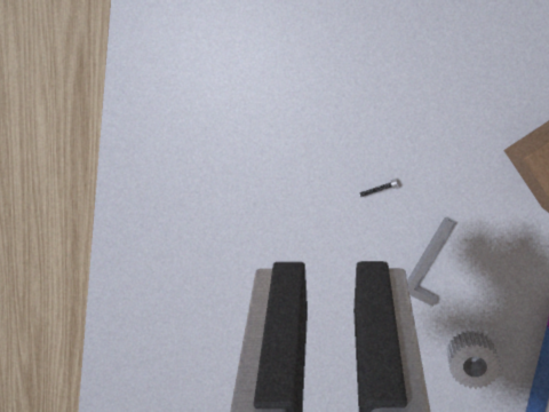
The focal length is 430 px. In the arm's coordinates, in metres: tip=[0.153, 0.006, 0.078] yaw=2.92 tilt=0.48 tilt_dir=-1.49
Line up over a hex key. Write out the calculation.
Hex key: pixel (428, 261)
Spot straight below the gripper: (366, 187)
Error right in the picture ~ 0.033 m
Error up in the picture ~ -0.036 m
Picture right, in the arm's axes = (cos(yaw), sin(yaw)) = (cos(2.92), sin(2.92)) = (-0.976, 0.220)
Picture up, in the arm's axes = (-sin(yaw), cos(yaw)) = (-0.220, -0.976)
Move = error right * picture right + error up * picture up = 0.033 * (-0.976, 0.220) + (-0.036) * (-0.220, -0.976) = (-0.024, 0.042) m
Goal = tip + move = (0.153, 0.006) + (-0.024, 0.042) = (0.129, 0.048) m
Length of the move = sqrt((-0.024)**2 + 0.042**2) = 0.048 m
Lined up before moving (within 0.02 m)? 0.048 >= 0.02, so no
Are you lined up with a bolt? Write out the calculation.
Bolt: pixel (380, 188)
Spot straight below the gripper: (366, 187)
Error right in the picture ~ 0.007 m
Error up in the picture ~ 0.001 m
Picture right, in the arm's axes = (cos(yaw), sin(yaw)) = (cos(2.92), sin(2.92)) = (-0.976, 0.220)
Picture up, in the arm's axes = (-sin(yaw), cos(yaw)) = (-0.220, -0.976)
Move = error right * picture right + error up * picture up = 0.007 * (-0.976, 0.220) + 0.001 * (-0.220, -0.976) = (-0.007, 0.001) m
Goal = tip + move = (0.153, 0.006) + (-0.007, 0.001) = (0.146, 0.007) m
Length of the move = sqrt((-0.007)**2 + 0.001**2) = 0.007 m
Lined up (within 0.02 m)? 0.007 < 0.02, so yes
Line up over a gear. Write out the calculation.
Gear: pixel (477, 367)
Spot straight below the gripper: (366, 187)
Error right in the picture ~ 0.060 m
Error up in the picture ~ -0.091 m
Picture right, in the arm's axes = (cos(yaw), sin(yaw)) = (cos(2.92), sin(2.92)) = (-0.976, 0.220)
Picture up, in the arm's axes = (-sin(yaw), cos(yaw)) = (-0.220, -0.976)
Move = error right * picture right + error up * picture up = 0.060 * (-0.976, 0.220) + (-0.091) * (-0.220, -0.976) = (-0.039, 0.102) m
Goal = tip + move = (0.153, 0.006) + (-0.039, 0.102) = (0.114, 0.108) m
Length of the move = sqrt((-0.039)**2 + 0.102**2) = 0.109 m
Lined up before moving (within 0.02 m)? 0.109 >= 0.02, so no
